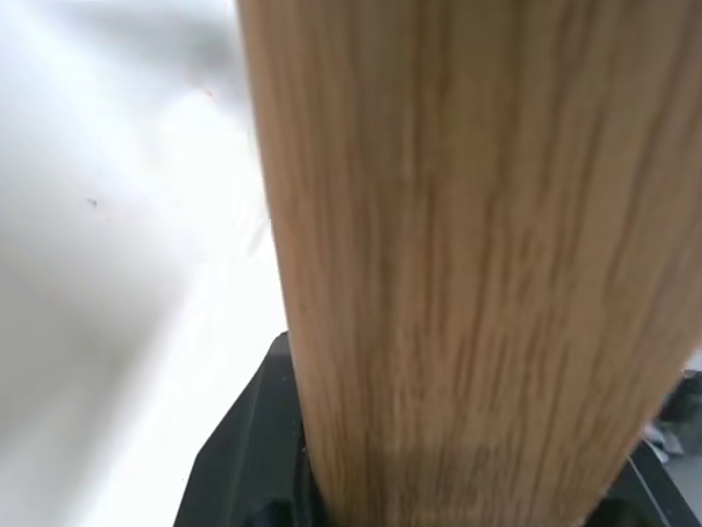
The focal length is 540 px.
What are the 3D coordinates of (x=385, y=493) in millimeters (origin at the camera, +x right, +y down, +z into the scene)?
(4, 24, 54)

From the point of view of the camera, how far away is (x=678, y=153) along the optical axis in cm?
3.7

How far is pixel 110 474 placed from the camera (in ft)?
0.663

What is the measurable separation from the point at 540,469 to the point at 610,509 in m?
0.011

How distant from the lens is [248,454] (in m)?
0.059

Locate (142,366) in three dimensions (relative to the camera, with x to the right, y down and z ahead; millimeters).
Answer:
(-91, 45, 233)

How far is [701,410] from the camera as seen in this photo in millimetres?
307

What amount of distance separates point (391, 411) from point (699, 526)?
36mm

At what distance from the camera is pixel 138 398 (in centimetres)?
22.6

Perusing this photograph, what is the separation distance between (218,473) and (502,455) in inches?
1.19

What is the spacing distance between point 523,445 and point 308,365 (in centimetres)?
2.2

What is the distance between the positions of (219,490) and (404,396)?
0.023 metres

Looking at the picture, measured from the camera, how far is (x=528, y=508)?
0.055 metres

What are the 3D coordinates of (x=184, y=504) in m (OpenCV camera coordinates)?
(-0.018, 0.025, 0.055)

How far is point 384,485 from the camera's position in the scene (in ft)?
0.176

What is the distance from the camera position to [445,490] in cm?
5.3

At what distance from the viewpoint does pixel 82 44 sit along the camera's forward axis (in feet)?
0.796
